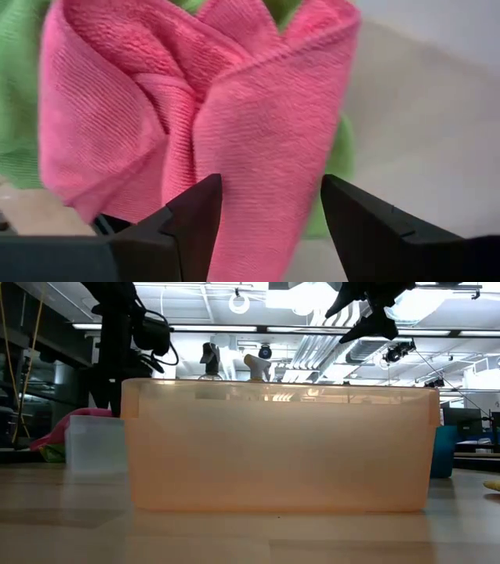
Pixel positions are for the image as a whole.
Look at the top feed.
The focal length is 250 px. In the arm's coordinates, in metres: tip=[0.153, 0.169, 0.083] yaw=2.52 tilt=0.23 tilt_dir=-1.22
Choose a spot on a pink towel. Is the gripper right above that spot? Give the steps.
Pink towel: pixel (233, 117)
Where the gripper would land: (274, 187)
Gap right in the picture ≈ -0.016 m
Gap up in the picture ≈ 0.031 m
Picture right, in the arm's axes = (cos(yaw), sin(yaw)) = (cos(2.52), sin(2.52)) = (-0.813, 0.582)
Picture up, in the arm's axes = (-sin(yaw), cos(yaw)) = (-0.582, -0.813)
Move = gap right × picture right + gap up × picture up = -0.016 × (-0.813, 0.582) + 0.031 × (-0.582, -0.813) = (-0.005, -0.035) m
Goal = tip + move = (0.153, 0.169) + (-0.005, -0.035) = (0.148, 0.134) m
Distance to move = √((-0.005)² + (-0.035)²) = 0.035 m
Lined up (within 0.02 m)? 0.035 ≥ 0.02, so no
